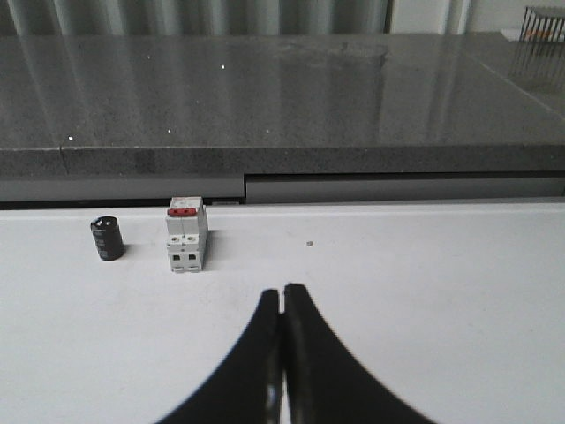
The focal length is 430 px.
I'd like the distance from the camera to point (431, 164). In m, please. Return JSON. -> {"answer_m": 0.580}
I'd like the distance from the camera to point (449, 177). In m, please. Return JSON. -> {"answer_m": 0.615}
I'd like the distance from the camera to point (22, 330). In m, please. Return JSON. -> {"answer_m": 0.438}
